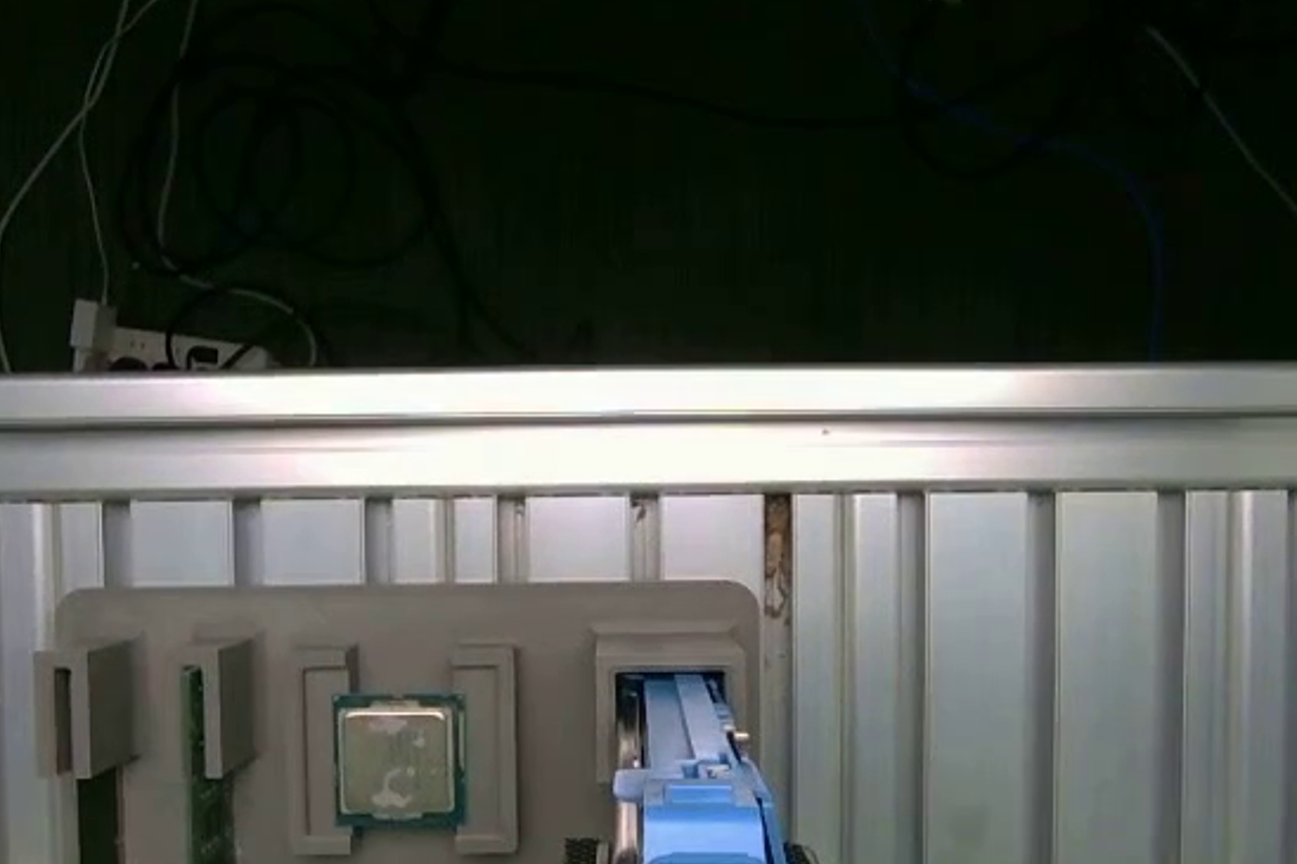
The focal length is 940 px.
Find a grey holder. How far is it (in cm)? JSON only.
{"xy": [543, 635], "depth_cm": 27.3}
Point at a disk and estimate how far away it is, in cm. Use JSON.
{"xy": [697, 858], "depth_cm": 12.9}
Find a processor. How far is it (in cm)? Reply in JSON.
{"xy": [396, 765], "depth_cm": 26.1}
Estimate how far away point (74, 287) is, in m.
1.112
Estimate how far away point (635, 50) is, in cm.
109.3
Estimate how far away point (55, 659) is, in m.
0.251
